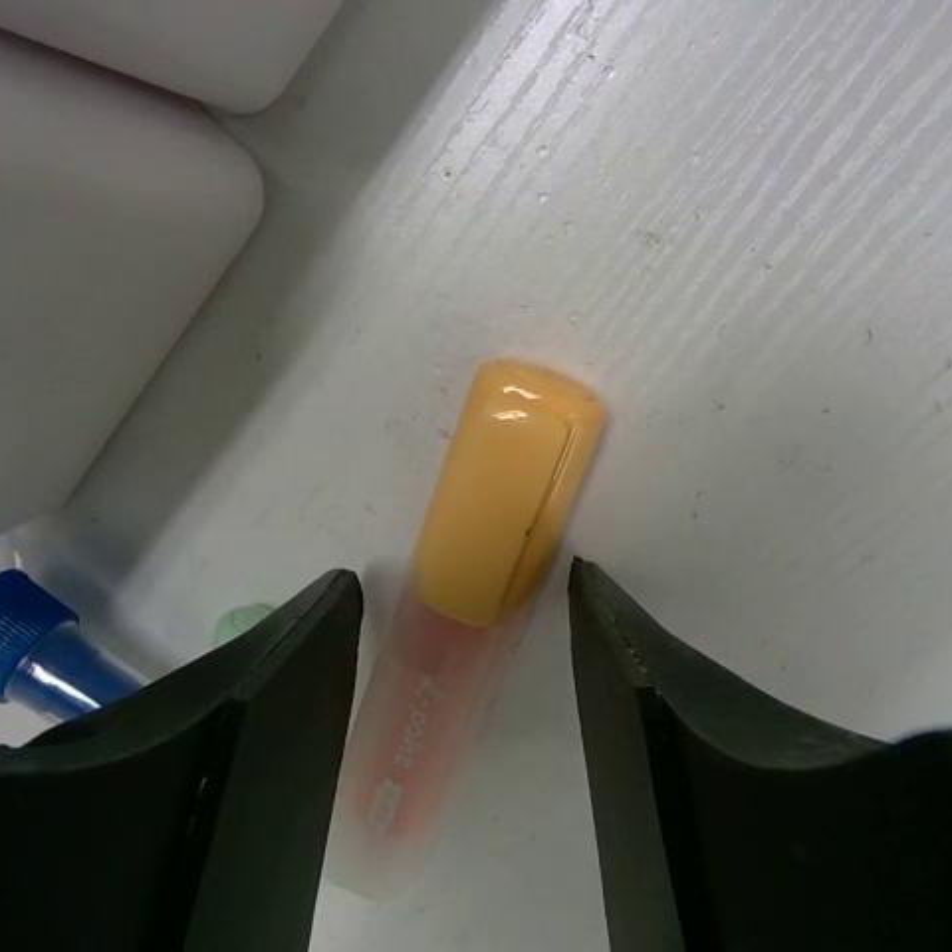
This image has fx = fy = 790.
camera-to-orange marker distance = 13.4 centimeters
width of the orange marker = 2.3 centimeters
